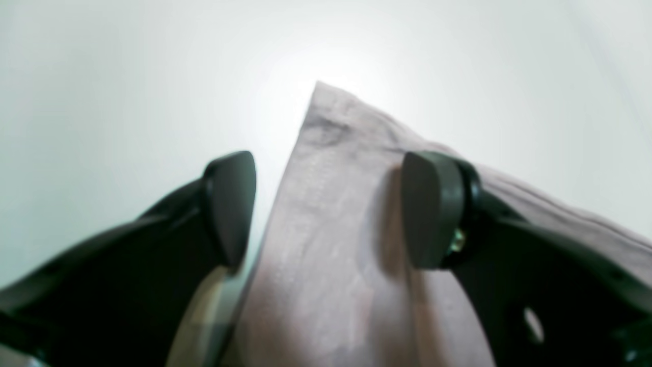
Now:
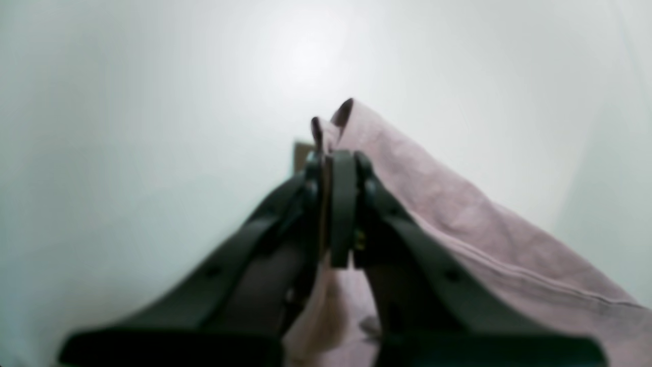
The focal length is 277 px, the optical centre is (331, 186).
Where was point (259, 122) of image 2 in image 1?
out of view
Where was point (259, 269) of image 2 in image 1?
on the gripper
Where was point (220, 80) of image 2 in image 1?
out of view
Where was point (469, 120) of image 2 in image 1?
out of view
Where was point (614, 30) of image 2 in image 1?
out of view
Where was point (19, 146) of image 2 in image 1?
out of view
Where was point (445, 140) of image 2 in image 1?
out of view
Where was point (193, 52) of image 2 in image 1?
out of view
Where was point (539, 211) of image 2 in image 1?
out of view
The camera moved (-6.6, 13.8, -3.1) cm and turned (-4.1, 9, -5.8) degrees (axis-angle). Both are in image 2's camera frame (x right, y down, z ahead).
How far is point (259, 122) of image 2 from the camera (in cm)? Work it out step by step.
Same point in image 1: out of view, so can't triangulate
Estimated depth: about 13.9 cm
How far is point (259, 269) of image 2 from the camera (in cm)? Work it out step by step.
Same point in image 1: it moves with the camera, so can't triangulate
Estimated depth: about 7.1 cm
